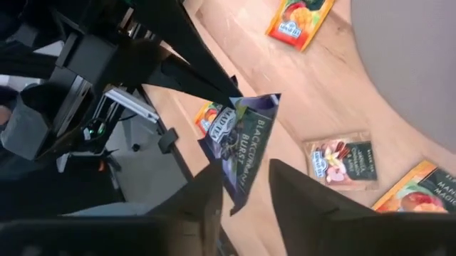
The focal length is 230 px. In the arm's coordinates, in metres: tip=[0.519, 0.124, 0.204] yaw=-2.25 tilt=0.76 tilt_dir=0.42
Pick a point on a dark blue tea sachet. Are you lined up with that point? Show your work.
Dark blue tea sachet: pixel (242, 142)
Going straight down, the gripper lands at: (256, 166)
Gap right in the image: about -0.012 m
Gap up in the image: about 0.011 m
Image right, in the arm's axes = (cos(yaw), sin(yaw)) = (cos(-2.25), sin(-2.25)) = (-0.628, -0.778)
Image up, in the arm's axes = (-sin(yaw), cos(yaw)) = (0.778, -0.628)
Move = gap right * image right + gap up * image up = -0.012 * (-0.628, -0.778) + 0.011 * (0.778, -0.628) = (0.016, 0.002) m
Target = tip + move = (0.519, 0.124) + (0.016, 0.002) = (0.535, 0.126) m
Distance to move = sqrt(0.016^2 + 0.002^2) = 0.016 m
Lined up (within 0.02 m)? 0.016 < 0.02, so yes
